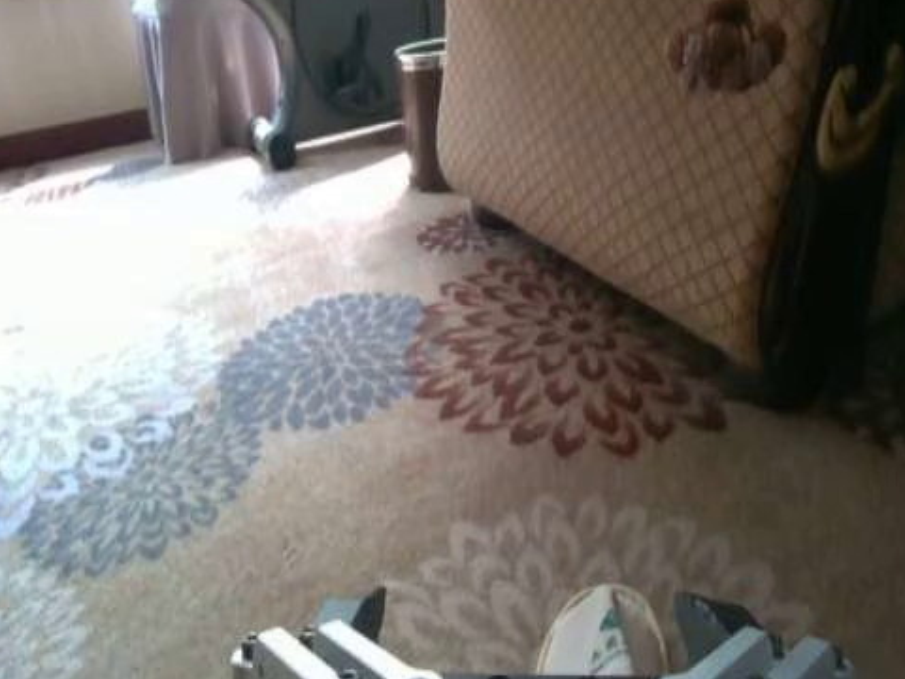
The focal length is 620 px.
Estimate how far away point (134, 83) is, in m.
2.464
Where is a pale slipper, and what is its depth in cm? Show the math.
Location: (608, 634)
Edge pixels: (549, 629), (660, 629)
Size in the image = 660 - 549 = 111 px
Physical size: about 9.3 cm
Depth = focal length * physical size / size in the image = 620 * 9.3 / 111 = 51.9 cm
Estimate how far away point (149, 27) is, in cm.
208.6
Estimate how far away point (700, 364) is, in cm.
85.6
